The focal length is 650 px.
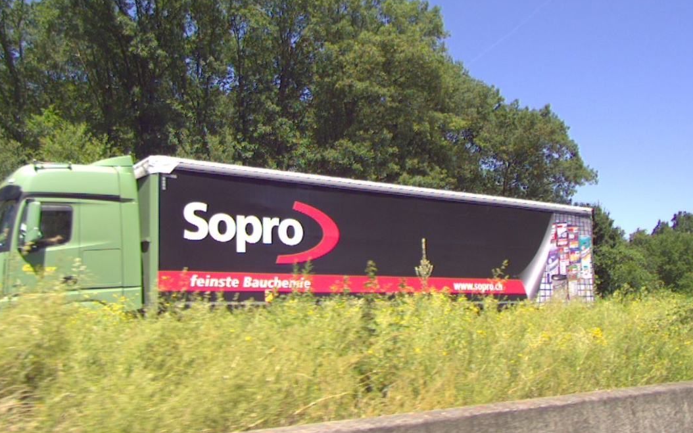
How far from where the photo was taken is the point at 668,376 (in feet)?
15.7

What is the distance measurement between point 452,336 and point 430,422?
4.47ft

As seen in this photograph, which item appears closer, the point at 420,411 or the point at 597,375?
the point at 420,411

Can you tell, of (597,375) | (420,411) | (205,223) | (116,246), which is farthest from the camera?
(205,223)

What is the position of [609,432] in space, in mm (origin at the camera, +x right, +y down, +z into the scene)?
(1531, 1223, 3919)

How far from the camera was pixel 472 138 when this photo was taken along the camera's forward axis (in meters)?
71.6

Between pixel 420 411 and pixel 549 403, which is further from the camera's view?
pixel 549 403

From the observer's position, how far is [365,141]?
44.9 metres

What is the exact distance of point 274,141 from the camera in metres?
54.9

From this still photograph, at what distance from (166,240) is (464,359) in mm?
8867

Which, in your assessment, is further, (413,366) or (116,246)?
(116,246)

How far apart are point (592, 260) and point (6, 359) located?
19508mm

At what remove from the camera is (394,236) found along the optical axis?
1550 cm

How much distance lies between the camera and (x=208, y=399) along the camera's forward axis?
266cm

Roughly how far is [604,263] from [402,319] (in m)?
17.8

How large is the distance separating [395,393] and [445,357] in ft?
1.53

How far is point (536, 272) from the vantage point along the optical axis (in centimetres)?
1851

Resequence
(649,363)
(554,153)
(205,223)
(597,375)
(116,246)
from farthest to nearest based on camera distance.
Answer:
1. (554,153)
2. (205,223)
3. (116,246)
4. (649,363)
5. (597,375)

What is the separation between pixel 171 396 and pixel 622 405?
2.77m

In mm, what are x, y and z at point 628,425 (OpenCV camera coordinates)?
(1693, 1222, 4055)

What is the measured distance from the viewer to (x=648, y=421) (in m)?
4.17

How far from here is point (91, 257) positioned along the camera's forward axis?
1115cm

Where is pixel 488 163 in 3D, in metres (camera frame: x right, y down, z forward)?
(13.63, -4.80, 65.84)
